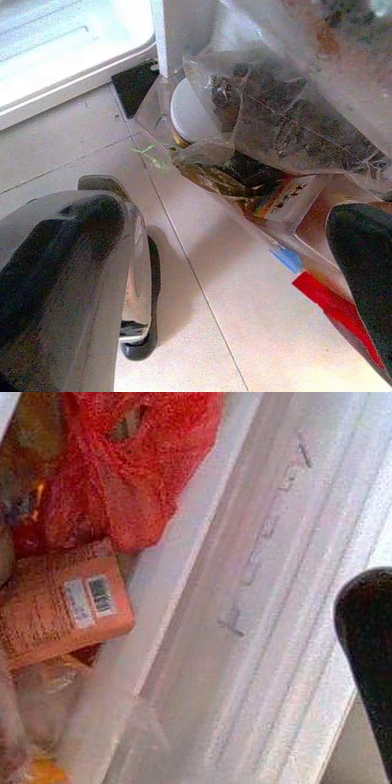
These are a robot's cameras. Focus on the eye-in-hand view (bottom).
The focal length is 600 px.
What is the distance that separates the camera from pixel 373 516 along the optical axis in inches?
23.52

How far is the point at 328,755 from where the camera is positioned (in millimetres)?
576

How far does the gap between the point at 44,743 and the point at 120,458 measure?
0.169m

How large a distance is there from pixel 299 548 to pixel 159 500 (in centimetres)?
29.9

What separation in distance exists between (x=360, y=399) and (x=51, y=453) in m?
0.418

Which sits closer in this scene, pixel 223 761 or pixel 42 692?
pixel 42 692

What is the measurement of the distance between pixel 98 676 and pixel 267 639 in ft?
0.897

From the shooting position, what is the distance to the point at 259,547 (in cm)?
53.3

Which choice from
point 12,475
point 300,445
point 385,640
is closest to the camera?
point 385,640

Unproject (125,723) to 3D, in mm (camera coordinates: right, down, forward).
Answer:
(-42, 80, 354)

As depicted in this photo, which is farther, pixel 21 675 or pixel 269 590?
pixel 269 590

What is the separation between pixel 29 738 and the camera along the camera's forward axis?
1.082ft

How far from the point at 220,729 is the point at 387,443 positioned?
322 millimetres

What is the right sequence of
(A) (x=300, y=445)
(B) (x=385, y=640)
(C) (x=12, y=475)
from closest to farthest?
(B) (x=385, y=640) → (C) (x=12, y=475) → (A) (x=300, y=445)

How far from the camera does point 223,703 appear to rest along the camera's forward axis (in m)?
0.588

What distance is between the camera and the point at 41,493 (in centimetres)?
30.3

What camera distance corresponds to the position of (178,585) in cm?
35.5

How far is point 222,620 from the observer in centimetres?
49.6

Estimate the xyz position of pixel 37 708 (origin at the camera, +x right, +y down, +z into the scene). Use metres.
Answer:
(-0.088, 0.067, 0.325)

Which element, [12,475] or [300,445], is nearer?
[12,475]

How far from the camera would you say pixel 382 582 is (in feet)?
0.329

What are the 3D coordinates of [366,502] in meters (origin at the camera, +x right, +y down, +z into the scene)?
(0.163, -0.084, 0.600)
